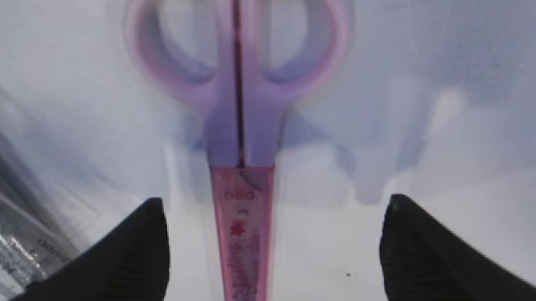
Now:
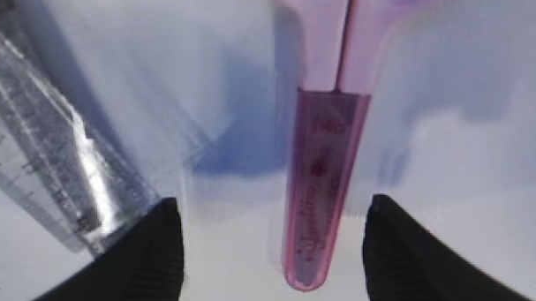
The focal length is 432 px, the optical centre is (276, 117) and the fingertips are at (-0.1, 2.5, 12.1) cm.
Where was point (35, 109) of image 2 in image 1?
out of view
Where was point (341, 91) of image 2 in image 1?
[245, 165]
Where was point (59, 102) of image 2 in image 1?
[9, 194]
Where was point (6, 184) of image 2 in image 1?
out of view
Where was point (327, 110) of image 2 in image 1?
[236, 182]
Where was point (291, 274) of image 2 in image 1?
out of view
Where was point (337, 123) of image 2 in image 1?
[247, 191]
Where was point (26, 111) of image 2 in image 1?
out of view
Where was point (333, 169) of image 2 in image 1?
[251, 228]
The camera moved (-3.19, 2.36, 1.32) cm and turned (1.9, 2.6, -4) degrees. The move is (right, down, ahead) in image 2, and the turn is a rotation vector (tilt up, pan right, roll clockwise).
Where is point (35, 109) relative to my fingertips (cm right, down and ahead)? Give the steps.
In image 1: out of view, so can't triangulate
Depth by eye ≈ 10.3 cm
Right of the camera = (x - centre x) × depth / focal length = (35 - 276) × 10.3 / 432 = -5.7 cm
Down from the camera = (y - centre y) × depth / focal length = (109 - 117) × 10.3 / 432 = -0.2 cm
Offset = (right, down, depth) - fingertips = (-5.7, -0.2, 10.3) - (-0.1, 2.5, 12.1) = (-5.6, -2.7, -1.8) cm
Between the fingers? no
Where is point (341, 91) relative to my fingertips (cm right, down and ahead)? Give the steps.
In image 1: (245, 165)
Lens distortion: small
Corrected for the turn = (245, 165) rotated by (-1.9, -2.6, 4) degrees = (221, 177)
Shift in x = 221 - 341 = -120 px
Pixels from centre = 221 - 276 = -55 px
Depth = (focal length × move right - pixels from centre × move ahead) / shift = (432 × (-3.19) - (-55) × 1.32) / (-120) = (-1378.08 - (-72.6)) / (-120) = -1305.48 / (-120) = 10.9 cm
Right of the camera = (x - centre x) × depth / focal length = (341 - 276) × 10.9 / 432 = 1.6 cm
Down from the camera = (y - centre y) × depth / focal length = (91 - 117) × 10.9 / 432 = -0.7 cm
Offset = (right, down, depth) - fingertips = (1.6, -0.7, 10.9) - (-0.1, 2.5, 12.1) = (1.7, -3.2, -1.2) cm
Between the fingers? no
